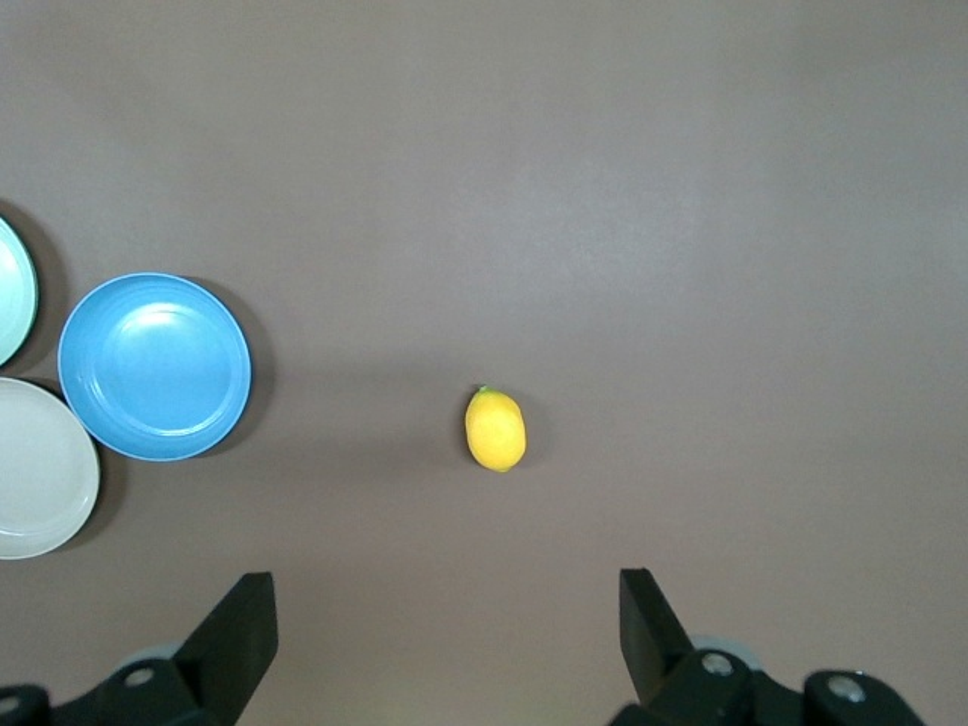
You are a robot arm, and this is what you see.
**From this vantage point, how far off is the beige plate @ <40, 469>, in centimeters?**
62.3cm

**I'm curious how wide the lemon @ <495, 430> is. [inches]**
2.4in

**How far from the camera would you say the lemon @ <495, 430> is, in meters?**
0.575m

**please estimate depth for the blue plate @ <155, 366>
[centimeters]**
61.9cm

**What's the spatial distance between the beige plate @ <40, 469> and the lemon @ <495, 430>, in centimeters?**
49.4cm

